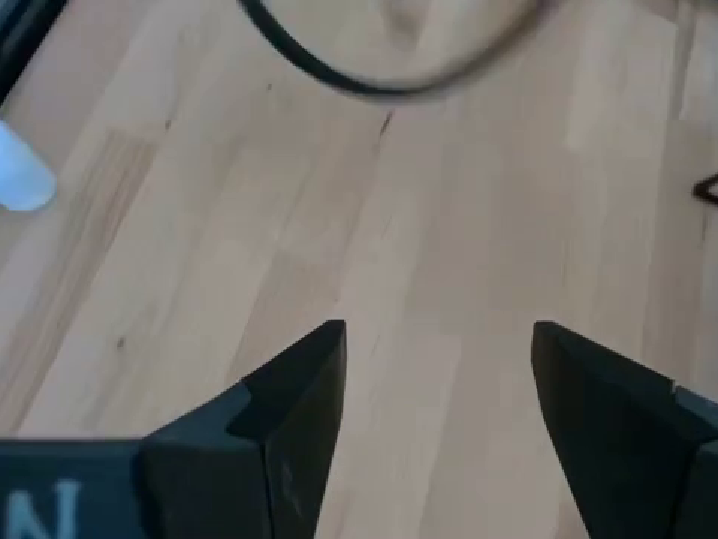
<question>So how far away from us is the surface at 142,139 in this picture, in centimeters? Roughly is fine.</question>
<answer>33 centimeters</answer>
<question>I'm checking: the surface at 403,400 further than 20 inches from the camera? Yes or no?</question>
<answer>no</answer>
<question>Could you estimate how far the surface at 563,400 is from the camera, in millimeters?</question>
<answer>90 millimeters</answer>
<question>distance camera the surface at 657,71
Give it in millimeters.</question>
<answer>434 millimeters</answer>
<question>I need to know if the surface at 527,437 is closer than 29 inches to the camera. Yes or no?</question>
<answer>yes</answer>
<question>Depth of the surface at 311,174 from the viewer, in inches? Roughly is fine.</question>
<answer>14 inches</answer>
